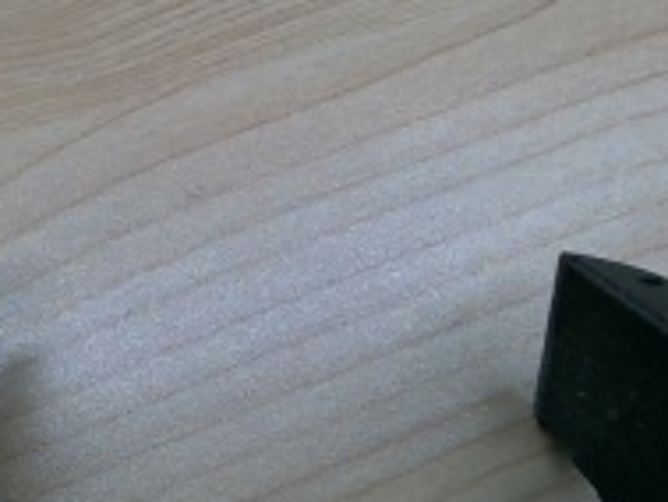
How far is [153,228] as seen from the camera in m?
0.12

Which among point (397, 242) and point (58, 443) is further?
point (397, 242)

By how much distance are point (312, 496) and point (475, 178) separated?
58 millimetres

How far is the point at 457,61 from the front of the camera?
0.468 feet

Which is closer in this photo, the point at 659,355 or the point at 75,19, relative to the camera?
the point at 659,355

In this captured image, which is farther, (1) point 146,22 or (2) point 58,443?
(1) point 146,22

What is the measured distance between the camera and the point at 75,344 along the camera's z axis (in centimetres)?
10.6

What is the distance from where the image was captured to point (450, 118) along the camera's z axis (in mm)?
136

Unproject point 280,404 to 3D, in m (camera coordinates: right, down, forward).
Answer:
(-0.008, 0.022, 0.108)

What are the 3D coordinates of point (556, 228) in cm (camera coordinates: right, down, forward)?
(3.4, -0.4, 12.9)

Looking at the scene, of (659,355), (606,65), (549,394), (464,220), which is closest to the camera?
(659,355)

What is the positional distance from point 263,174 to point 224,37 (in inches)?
1.20

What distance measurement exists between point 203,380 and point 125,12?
7.2 centimetres

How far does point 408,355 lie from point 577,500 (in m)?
0.03

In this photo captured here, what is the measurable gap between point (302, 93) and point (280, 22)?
0.054 feet

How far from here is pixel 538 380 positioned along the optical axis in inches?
4.45

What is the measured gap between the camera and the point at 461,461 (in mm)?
109

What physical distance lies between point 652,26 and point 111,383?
11.7cm

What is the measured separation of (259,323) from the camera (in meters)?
0.11

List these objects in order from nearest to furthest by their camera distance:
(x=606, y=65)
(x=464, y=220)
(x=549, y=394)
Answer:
(x=549, y=394) → (x=464, y=220) → (x=606, y=65)

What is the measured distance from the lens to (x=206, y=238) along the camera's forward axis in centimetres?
11.8

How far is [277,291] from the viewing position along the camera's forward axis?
116mm

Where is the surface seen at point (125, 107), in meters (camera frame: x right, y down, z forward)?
(-0.036, -0.024, 0.127)
